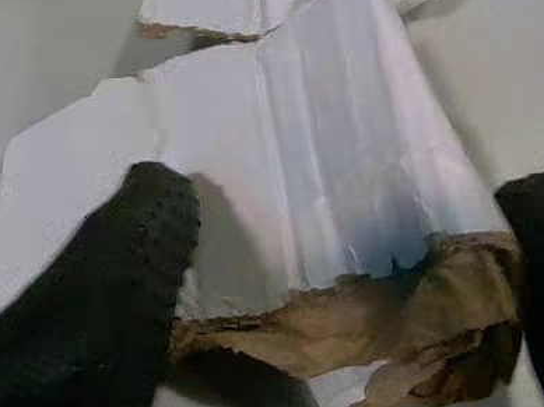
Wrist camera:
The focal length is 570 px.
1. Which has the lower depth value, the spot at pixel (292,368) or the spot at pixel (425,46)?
the spot at pixel (292,368)
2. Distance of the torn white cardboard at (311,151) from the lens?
approximately 10.7 centimetres
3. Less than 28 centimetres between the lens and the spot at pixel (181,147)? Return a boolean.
true
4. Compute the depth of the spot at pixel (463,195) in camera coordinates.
approximately 8.1 centimetres
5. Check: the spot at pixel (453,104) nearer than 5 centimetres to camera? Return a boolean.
false
